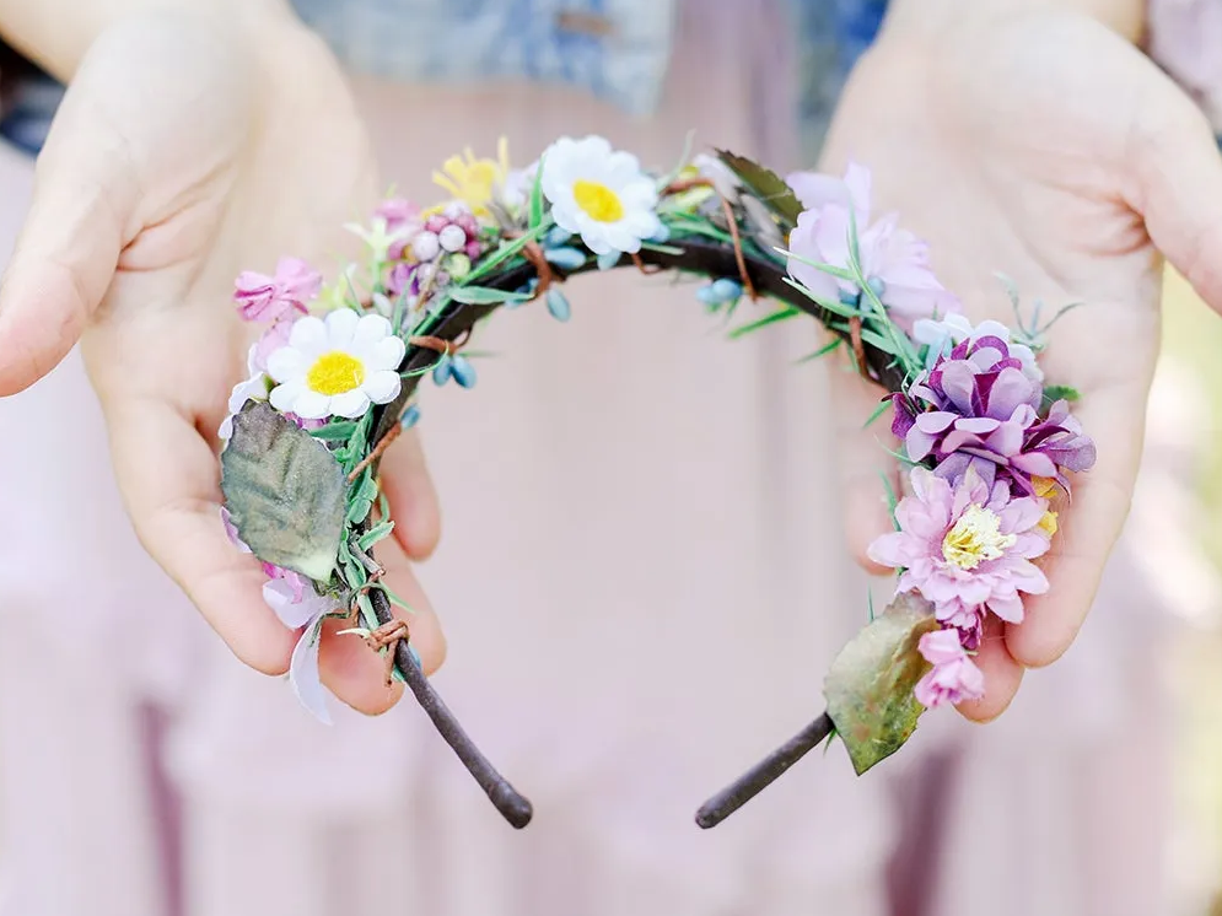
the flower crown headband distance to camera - 573 mm.
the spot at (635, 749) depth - 696 mm.
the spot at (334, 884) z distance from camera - 700 mm.
